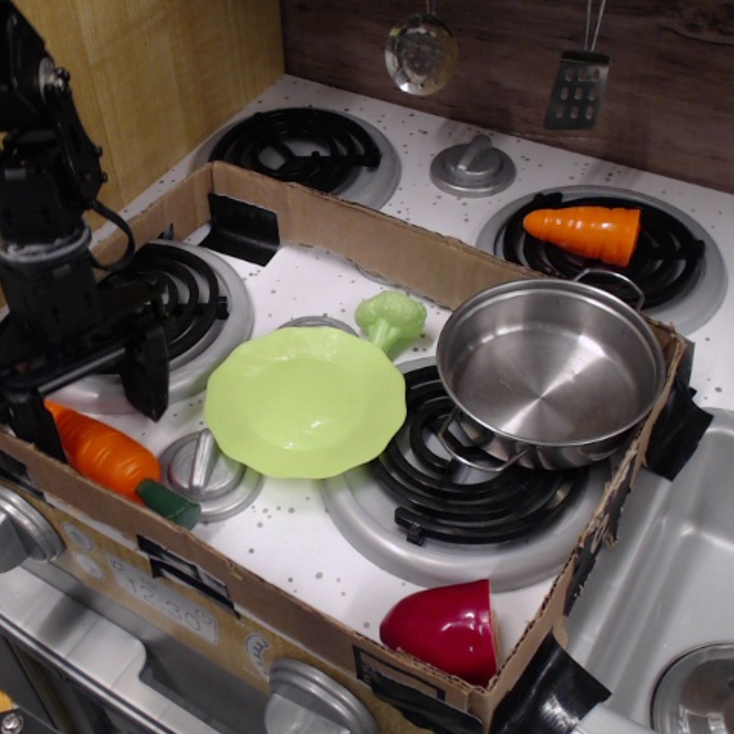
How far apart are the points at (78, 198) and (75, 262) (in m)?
0.03
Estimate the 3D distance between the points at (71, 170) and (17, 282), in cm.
6.3
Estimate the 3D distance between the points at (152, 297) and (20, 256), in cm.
7.4
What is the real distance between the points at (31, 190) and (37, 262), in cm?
2.9
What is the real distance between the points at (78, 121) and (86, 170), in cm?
2.0
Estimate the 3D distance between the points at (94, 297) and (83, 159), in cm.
6.2
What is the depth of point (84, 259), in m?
0.40
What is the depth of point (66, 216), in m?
0.39
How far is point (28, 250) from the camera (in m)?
0.39
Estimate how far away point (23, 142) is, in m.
0.39
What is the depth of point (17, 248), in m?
0.39
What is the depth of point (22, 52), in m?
0.34
